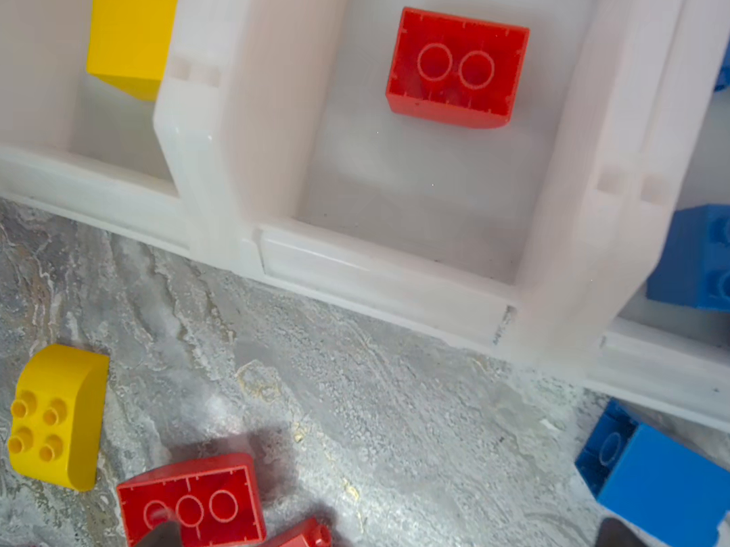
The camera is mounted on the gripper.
Operator: What's the depth to the surface at [29, 122]?
a. 354 millimeters
b. 208 millimeters
Robot: b
Operator: What's the depth to the surface at [653, 249]?
a. 284 millimeters
b. 458 millimeters
c. 176 millimeters
d. 109 millimeters
Robot: d
Operator: What's the depth to the surface at [408, 500]?
a. 311 millimeters
b. 132 millimeters
c. 202 millimeters
Robot: c
Operator: What's the depth to the surface at [124, 131]?
a. 225 millimeters
b. 411 millimeters
Robot: a
Operator: What's the depth to the surface at [327, 497]?
a. 210 millimeters
b. 310 millimeters
c. 96 millimeters
d. 142 millimeters
Robot: a
Operator: What's the depth to the surface at [364, 201]?
a. 137 millimeters
b. 202 millimeters
c. 298 millimeters
Robot: b
